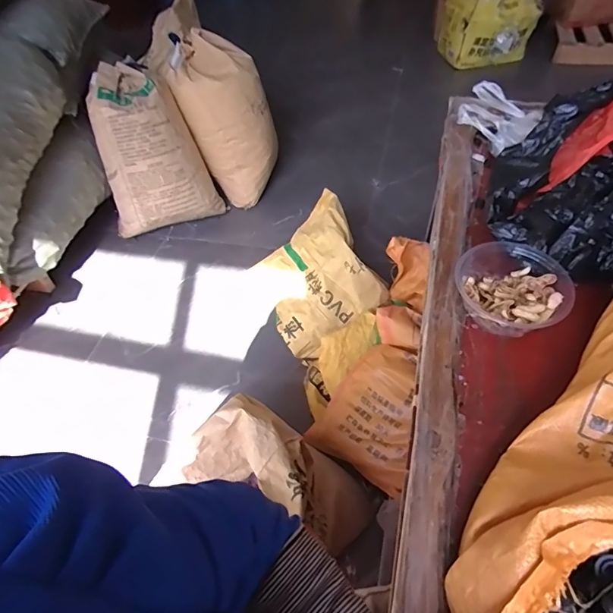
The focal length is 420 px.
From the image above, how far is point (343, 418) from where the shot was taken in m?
1.018

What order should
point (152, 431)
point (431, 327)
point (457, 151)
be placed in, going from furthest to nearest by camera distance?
point (152, 431), point (457, 151), point (431, 327)

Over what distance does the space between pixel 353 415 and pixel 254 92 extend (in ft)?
4.002

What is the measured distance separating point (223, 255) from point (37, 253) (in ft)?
2.128

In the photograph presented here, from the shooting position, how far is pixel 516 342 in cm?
53.8

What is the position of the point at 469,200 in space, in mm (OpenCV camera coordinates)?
(267, -173, 691)

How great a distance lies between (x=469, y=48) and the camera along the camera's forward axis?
232.0cm

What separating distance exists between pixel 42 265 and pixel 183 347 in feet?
2.030

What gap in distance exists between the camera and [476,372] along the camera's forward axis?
1.694 feet

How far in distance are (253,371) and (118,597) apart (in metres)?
1.124

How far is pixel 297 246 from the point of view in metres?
1.440

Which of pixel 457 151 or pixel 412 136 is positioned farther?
pixel 412 136

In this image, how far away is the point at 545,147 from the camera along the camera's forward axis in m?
0.568

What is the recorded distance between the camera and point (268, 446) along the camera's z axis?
33.04 inches

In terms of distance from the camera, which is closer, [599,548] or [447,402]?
[599,548]

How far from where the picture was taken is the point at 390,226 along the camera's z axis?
5.426 ft

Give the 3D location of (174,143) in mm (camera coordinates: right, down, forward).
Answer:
(-479, -589, 1534)

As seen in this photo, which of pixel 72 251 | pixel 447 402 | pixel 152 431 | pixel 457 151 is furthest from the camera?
pixel 72 251

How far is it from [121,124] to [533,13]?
221.6cm

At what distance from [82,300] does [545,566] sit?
5.574 feet

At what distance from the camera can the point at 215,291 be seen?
1.515 m

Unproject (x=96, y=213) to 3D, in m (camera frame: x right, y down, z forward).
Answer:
(-0.829, -0.367, 1.676)

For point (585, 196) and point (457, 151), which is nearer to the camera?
point (585, 196)
